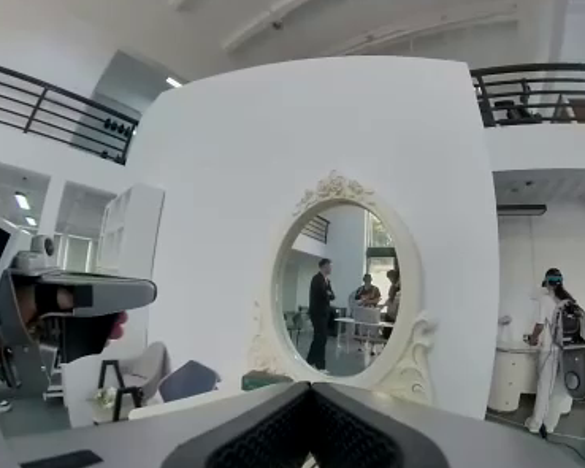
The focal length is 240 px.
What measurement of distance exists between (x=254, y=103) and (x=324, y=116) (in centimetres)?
55.2

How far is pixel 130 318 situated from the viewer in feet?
5.00

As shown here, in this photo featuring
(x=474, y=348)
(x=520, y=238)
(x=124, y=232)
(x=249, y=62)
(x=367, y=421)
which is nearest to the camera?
(x=367, y=421)

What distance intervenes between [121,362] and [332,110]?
2026 millimetres

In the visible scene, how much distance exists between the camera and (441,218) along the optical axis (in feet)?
1.96

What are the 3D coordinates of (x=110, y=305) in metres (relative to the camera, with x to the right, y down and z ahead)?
(-0.166, 0.059, 0.184)

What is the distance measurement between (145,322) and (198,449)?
196.2cm

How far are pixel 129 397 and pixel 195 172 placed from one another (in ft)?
4.62

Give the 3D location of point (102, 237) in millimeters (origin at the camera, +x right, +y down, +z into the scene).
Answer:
(-1866, -15, 2053)

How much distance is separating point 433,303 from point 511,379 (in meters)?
3.04

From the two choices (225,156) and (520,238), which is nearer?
(225,156)

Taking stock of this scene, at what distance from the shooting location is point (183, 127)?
189.6 centimetres

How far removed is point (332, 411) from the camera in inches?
3.22

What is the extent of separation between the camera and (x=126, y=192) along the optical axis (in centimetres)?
176.3

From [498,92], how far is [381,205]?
2644 mm

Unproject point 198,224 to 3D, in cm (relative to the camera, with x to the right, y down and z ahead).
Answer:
(-53.7, -6.1, 134.8)

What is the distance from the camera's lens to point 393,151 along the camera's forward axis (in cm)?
73.0

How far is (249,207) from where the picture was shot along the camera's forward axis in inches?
43.12

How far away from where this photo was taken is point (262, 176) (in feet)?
3.56

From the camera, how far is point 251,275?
3.259 feet

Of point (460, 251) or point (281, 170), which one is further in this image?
point (281, 170)

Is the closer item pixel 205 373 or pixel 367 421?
pixel 367 421

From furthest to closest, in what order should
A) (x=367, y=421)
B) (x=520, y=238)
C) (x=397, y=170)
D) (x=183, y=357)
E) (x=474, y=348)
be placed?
(x=520, y=238) > (x=183, y=357) > (x=397, y=170) > (x=474, y=348) > (x=367, y=421)
